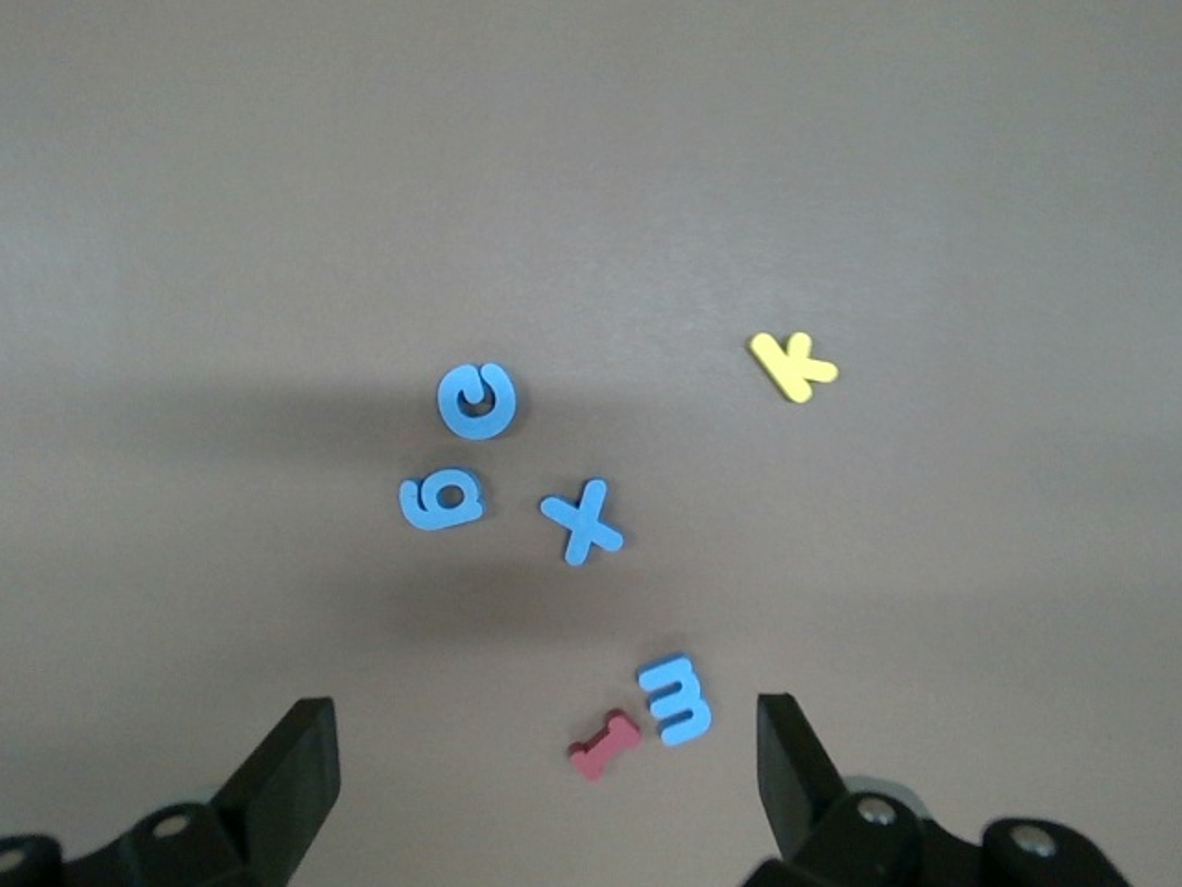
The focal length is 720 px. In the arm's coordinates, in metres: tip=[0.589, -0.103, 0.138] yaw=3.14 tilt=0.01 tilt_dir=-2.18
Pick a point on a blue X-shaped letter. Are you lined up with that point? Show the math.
Blue X-shaped letter: pixel (580, 518)
Going straight down, the gripper lands at: (563, 554)
Gap right in the picture ~ 0.008 m
Gap up in the picture ~ 0.016 m
Picture right, in the arm's axes = (cos(yaw), sin(yaw)) = (cos(3.14), sin(3.14)) = (-1.000, 0.002)
Picture up, in the arm's axes = (-sin(yaw), cos(yaw)) = (-0.002, -1.000)
Move = gap right * picture right + gap up * picture up = 0.008 * (-1.000, 0.002) + 0.016 * (-0.002, -1.000) = (-0.008, -0.016) m
Target = tip + move = (0.589, -0.103) + (-0.008, -0.016) = (0.581, -0.119) m
Length of the move = sqrt((-0.008)**2 + (-0.016)**2) = 0.018 m
Lined up (within 0.02 m)? 0.018 < 0.02, so yes
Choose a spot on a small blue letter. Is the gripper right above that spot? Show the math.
Small blue letter: pixel (470, 387)
Going straight down, the gripper lands at: (563, 554)
Gap right in the picture ~ -0.036 m
Gap up in the picture ~ 0.071 m
Picture right, in the arm's axes = (cos(yaw), sin(yaw)) = (cos(3.14), sin(3.14)) = (-1.000, 0.002)
Picture up, in the arm's axes = (-sin(yaw), cos(yaw)) = (-0.002, -1.000)
Move = gap right * picture right + gap up * picture up = -0.036 * (-1.000, 0.002) + 0.071 * (-0.002, -1.000) = (0.036, -0.071) m
Target = tip + move = (0.589, -0.103) + (0.036, -0.071) = (0.625, -0.174) m
Length of the move = sqrt(0.036**2 + (-0.071)**2) = 0.080 m
Lined up (within 0.02 m)? 0.080 >= 0.02, so no
